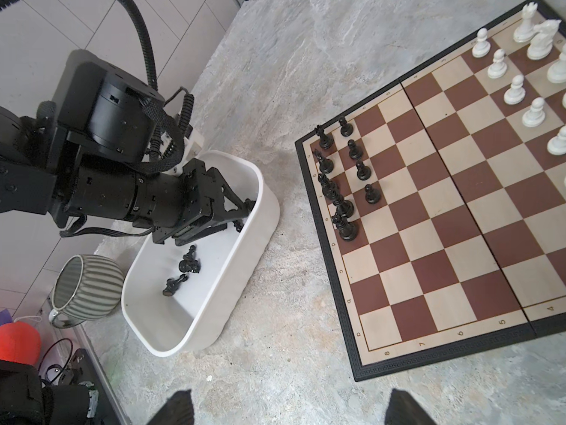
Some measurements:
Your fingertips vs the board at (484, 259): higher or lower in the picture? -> lower
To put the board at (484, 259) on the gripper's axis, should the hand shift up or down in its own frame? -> down
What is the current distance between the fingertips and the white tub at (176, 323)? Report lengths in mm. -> ~363 mm
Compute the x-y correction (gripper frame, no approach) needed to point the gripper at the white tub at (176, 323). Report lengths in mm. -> left: 156 mm, down: 196 mm
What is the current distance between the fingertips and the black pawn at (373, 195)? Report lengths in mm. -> ~255 mm
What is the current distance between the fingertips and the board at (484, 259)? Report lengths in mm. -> ~233 mm
